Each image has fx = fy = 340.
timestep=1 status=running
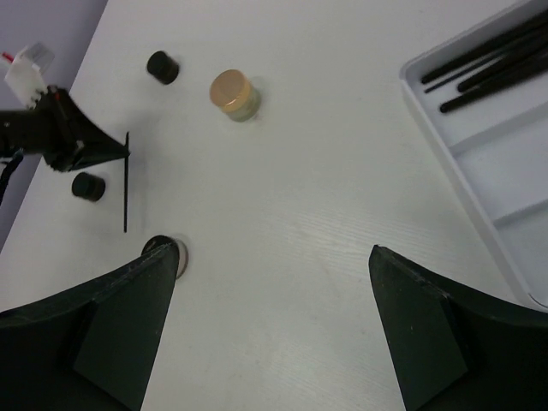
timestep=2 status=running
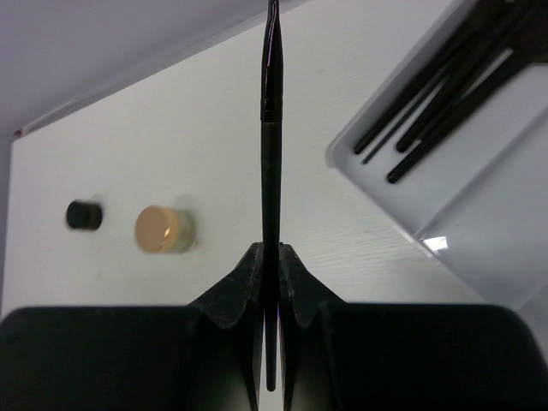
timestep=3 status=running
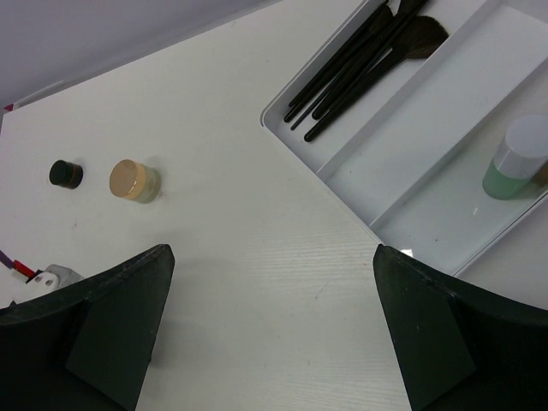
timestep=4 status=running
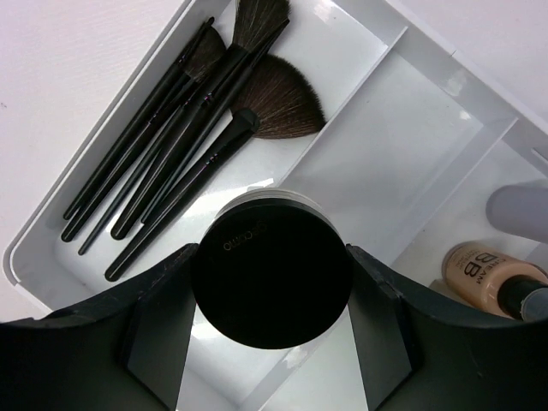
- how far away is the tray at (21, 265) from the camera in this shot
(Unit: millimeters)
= 210
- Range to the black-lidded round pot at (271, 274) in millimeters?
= 128
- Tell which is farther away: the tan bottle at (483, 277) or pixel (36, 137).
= pixel (36, 137)
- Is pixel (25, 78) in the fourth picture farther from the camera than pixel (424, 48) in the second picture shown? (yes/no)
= no
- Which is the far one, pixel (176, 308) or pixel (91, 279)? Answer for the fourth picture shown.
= pixel (91, 279)
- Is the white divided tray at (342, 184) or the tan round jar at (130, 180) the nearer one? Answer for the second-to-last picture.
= white divided tray
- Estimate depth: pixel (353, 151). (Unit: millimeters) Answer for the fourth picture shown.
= 220
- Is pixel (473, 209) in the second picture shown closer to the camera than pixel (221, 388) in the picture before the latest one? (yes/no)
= yes
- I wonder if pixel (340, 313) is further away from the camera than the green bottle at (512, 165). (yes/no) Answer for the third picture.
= yes
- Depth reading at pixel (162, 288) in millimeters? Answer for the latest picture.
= 97
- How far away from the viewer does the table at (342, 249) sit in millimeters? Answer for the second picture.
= 321
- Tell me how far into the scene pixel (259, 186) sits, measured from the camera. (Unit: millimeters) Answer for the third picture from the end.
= 376
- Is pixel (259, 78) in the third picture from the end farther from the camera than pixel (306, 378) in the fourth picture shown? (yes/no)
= yes
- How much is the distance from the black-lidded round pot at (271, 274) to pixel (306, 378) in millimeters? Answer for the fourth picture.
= 148
